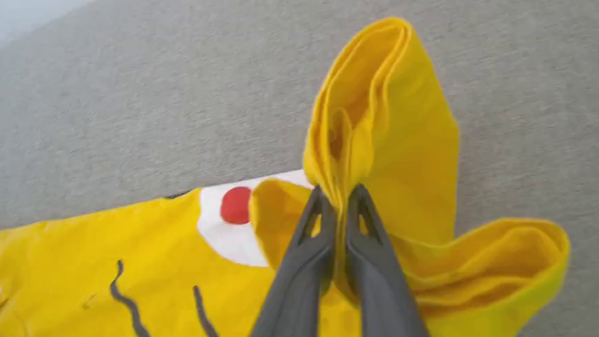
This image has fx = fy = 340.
the spot at pixel (499, 163) distance from lens - 15.7 centimetres
depth at the spot at pixel (577, 70) - 15.7 centimetres
camera depth of the spot at pixel (536, 189) - 14.9 centimetres
the spot at pixel (401, 7) range from camera - 21.0 centimetres
the spot at pixel (66, 280) z-depth - 21.7 centimetres
sensor-to-spot at pixel (164, 234) distance - 20.2 centimetres
